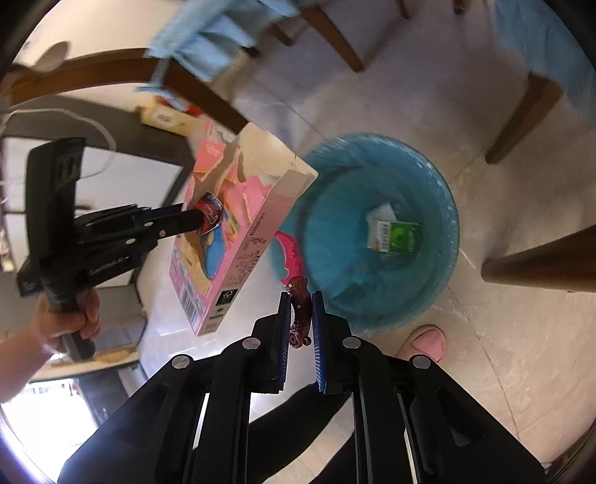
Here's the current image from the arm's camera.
From where the camera sits, does the point at (244, 313) lie nearer than the pink curved toy knife? Yes or no?
No
I want to know how far the point at (493, 222) is from the camera.
37.1 cm
How far is the point at (456, 244) to the point at (474, 262)?
29.7 cm
Locate the pink slipper with one point.
(428, 341)
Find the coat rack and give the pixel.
This photo doesn't show any coat rack.
Give a pixel on any box, and its distance along the optical axis in cm.
(231, 238), 14.5 cm
